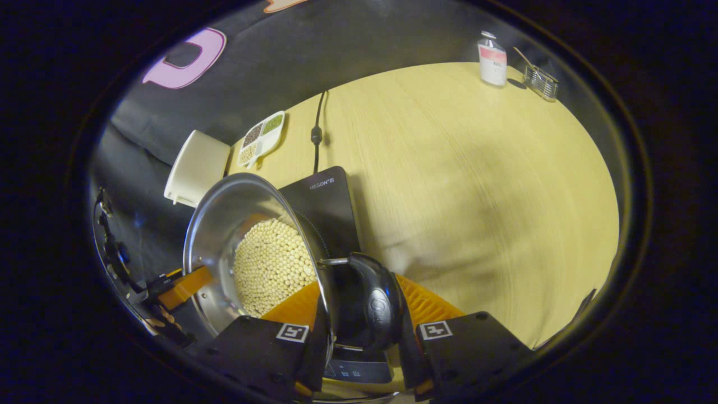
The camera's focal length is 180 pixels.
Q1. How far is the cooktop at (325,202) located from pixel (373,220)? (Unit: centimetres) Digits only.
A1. 7.2

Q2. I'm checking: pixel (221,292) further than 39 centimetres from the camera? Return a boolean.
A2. False

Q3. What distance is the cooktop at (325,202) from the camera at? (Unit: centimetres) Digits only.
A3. 21.3

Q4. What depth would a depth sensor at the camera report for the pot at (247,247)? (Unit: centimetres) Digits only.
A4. 22.4

